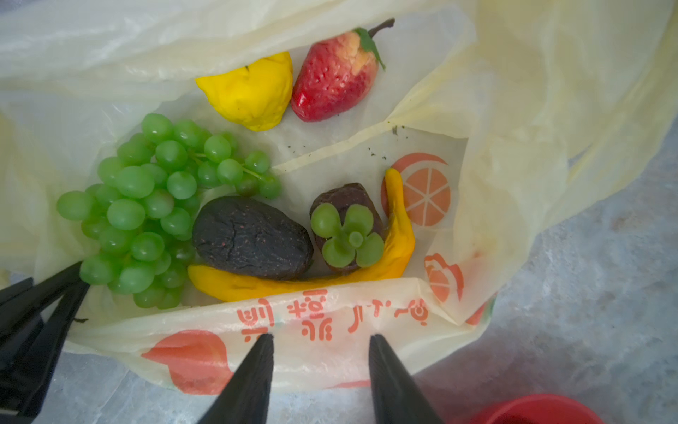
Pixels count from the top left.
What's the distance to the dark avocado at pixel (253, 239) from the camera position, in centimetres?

Approximately 16.2 centimetres.

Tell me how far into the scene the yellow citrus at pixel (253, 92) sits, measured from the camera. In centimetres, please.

Approximately 15.3 centimetres.

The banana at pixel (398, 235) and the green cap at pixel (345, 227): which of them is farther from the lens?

The banana.

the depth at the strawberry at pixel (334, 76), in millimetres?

Approximately 168 millimetres.

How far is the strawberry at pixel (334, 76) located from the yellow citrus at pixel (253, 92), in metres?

Approximately 0.058 metres.

